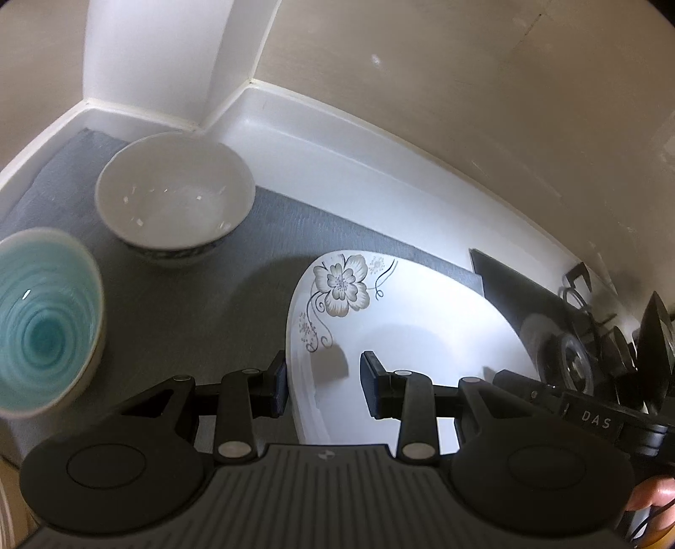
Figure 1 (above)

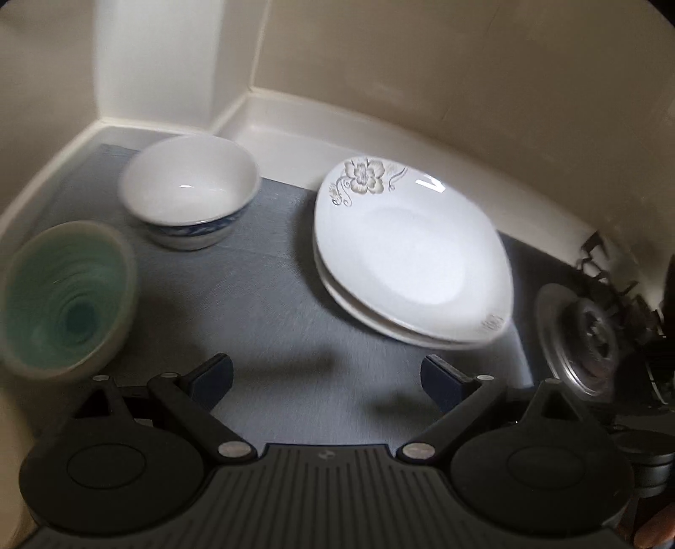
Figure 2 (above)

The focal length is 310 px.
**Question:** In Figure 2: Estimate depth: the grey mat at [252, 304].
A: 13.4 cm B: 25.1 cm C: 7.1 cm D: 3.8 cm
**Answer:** B

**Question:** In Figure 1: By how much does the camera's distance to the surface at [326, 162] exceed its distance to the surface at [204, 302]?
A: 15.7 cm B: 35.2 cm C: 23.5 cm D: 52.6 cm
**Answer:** A

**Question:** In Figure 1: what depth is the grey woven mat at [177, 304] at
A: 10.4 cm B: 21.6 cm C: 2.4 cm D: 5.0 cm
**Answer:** B

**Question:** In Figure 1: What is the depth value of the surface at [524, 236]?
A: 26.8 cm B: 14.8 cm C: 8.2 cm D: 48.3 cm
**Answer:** D

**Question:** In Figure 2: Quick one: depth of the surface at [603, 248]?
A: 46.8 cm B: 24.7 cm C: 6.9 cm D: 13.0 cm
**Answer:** A

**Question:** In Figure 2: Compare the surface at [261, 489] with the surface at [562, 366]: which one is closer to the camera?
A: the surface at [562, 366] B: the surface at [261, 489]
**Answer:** B

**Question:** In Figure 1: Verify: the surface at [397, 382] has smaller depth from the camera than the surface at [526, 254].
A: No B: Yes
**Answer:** B

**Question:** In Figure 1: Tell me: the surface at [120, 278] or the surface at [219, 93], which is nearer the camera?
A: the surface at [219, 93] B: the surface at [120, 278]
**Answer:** B

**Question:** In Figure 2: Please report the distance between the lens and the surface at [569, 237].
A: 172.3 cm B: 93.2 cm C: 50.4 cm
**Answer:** C

